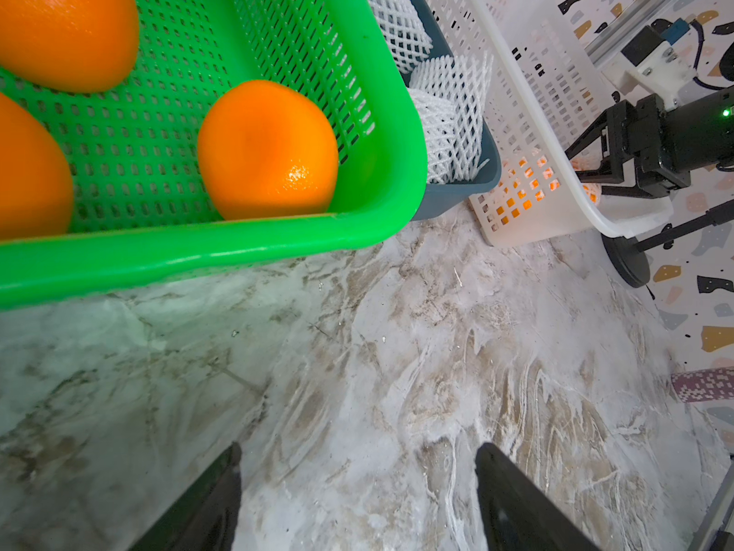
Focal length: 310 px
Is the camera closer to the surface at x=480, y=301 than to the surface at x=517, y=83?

no

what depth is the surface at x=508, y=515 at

7.5 centimetres

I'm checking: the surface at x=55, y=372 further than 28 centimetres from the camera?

no

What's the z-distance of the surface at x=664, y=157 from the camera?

28.8 centimetres

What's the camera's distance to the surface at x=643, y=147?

28.9 centimetres

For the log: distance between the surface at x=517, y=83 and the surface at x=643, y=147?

14.5 centimetres

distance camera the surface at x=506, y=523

7.6 centimetres

